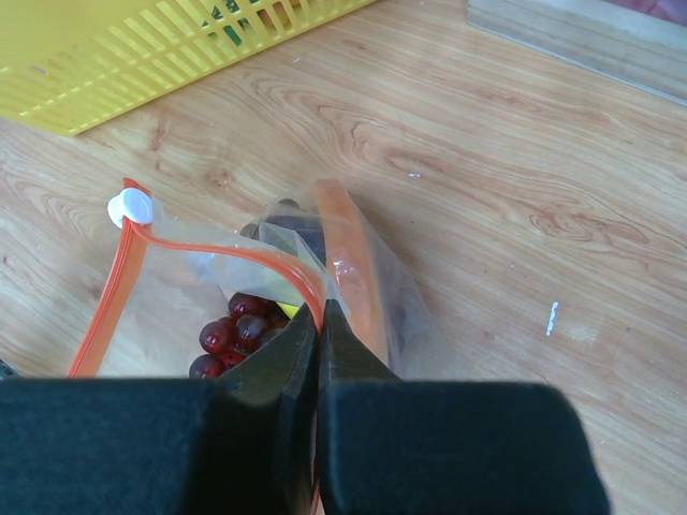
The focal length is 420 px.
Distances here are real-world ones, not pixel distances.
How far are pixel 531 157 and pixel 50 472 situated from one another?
14.26 inches

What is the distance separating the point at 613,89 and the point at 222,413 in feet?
1.29

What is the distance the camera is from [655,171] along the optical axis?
1.014 ft

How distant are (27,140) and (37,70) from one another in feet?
0.51

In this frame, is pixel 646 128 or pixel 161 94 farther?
pixel 161 94

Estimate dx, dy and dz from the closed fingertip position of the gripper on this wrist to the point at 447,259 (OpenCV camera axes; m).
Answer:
(0.093, -0.016, 0.188)

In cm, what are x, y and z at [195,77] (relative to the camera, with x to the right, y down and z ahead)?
(-14.5, -17.8, 41.7)

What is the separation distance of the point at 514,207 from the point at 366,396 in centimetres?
33.1

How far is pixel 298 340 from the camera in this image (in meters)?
0.10

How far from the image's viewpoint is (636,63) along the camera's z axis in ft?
0.99

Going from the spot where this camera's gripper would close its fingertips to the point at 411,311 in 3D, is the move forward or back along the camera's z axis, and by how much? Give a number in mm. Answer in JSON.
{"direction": "forward", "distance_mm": 189}

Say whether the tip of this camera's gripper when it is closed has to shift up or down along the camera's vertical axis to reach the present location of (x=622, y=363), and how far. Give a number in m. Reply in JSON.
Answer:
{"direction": "down", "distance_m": 0.058}

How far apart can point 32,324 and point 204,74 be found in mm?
313

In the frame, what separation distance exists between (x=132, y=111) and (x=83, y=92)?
5.3 centimetres

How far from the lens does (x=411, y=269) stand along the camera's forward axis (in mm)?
343

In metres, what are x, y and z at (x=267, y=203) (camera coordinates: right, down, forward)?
(-0.066, -0.047, 0.383)

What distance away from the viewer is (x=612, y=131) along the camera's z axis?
0.32 m

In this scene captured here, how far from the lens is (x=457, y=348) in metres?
0.33

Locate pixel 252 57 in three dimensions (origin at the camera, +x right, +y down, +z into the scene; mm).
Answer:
(-87, -196, 411)

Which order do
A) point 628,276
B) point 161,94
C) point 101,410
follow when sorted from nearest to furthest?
point 101,410, point 628,276, point 161,94

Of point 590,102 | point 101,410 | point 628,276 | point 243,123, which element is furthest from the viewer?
point 243,123

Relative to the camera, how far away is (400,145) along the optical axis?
0.36 metres

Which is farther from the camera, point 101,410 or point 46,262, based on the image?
point 46,262

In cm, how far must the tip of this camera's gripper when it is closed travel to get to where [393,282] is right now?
19.7

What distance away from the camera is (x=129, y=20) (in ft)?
1.10

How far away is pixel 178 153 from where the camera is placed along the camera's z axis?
41.6cm

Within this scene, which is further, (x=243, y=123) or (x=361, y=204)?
(x=243, y=123)
